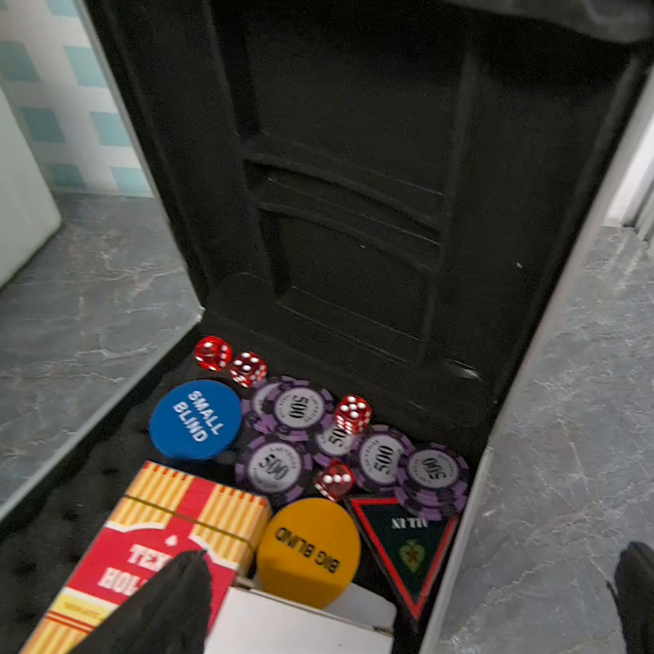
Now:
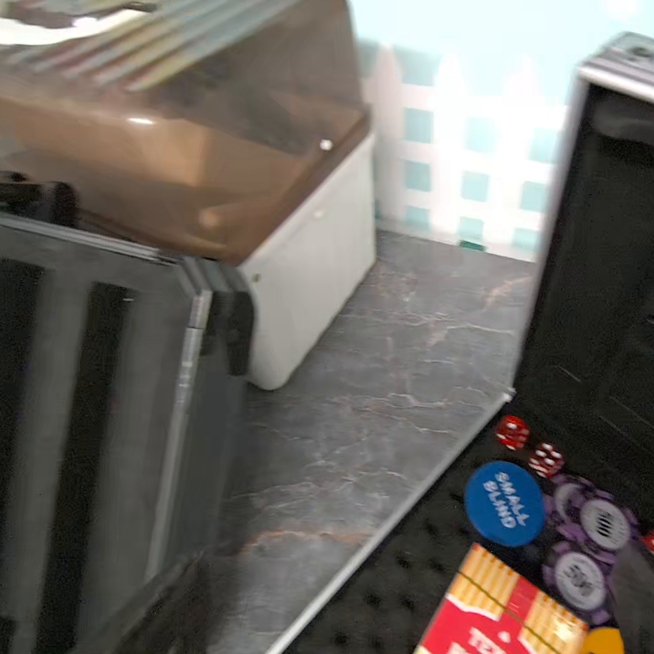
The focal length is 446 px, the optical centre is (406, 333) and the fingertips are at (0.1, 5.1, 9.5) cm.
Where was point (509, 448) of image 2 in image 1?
[210, 369]
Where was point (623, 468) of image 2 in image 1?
[312, 351]
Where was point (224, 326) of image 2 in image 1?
out of view
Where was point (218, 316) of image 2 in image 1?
out of view
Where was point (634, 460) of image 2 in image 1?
[318, 339]
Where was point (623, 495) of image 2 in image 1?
[317, 377]
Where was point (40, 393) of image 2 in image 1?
out of view
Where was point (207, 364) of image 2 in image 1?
out of view
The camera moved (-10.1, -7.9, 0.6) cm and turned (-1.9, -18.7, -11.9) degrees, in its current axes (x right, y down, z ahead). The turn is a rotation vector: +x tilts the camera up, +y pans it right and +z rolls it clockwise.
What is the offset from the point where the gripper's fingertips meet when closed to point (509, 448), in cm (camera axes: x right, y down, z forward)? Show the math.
Match in image 1: (210, 369)
Lens distortion: small
Without the rotation = (210, 369) rotated by (1.9, 18.7, 11.9) degrees = (365, 328)
Parallax in x = 365 − 509 = -144 px
Pixels from centre = 365 − 406 = -41 px
Depth = (focal length × move right − pixels from centre × move ahead) / parallax = (446 × (-10.1) − (-41) × 0.6) / (-144) = (-4504.6 − (-24.6)) / (-144) = -4480 / (-144) = 31.1 cm
Right of the camera ≈ 7.2 cm
Down from the camera ≈ 7.5 cm
Offset = (right, down, depth) − fingertips = (7.2, 7.5, 31.1) − (0.1, 5.1, 9.5) = (7.1, 2.4, 21.6) cm
Would the fingertips close on that exact spot? no
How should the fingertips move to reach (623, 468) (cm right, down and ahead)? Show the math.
Match in image 1: (312, 351)
Lens distortion: small
Without the rotation = (312, 351) rotated by (1.9, 18.7, 11.9) degrees = (458, 332)
Parallax in x = 458 − 623 = -165 px
Pixels from centre = 458 − 406 = 52 px
Depth = (focal length × move right − pixels from centre × move ahead) / parallax = (446 × (-10.1) − 52 × 0.6) / (-165) = (-4504.6 − 31.2) / (-165) = -4535.8 / (-165) = 27.5 cm
Right of the camera ≈ 13.4 cm
Down from the camera ≈ 7.8 cm
Offset = (right, down, depth) − fingertips = (13.4, 7.8, 27.5) − (0.1, 5.1, 9.5) = (13.3, 2.7, 18.0) cm
Would the fingertips close on that exact spot? no
